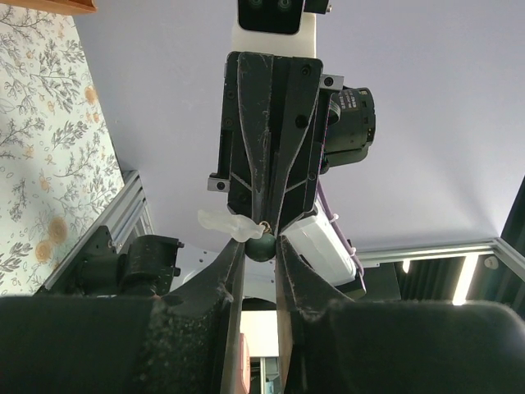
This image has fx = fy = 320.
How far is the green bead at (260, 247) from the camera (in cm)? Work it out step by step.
Actual size ≈ 1.1 cm
Opposite edges: (257, 239), (266, 261)
Size in pixels = √((266 - 257)² + (261 - 239)²) = 24 px
Distance = focal length · actual size / size in pixels = 320 · 1.1 / 24 = 14.7 cm
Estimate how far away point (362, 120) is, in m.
0.284
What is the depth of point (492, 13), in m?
0.584
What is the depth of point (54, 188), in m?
0.445
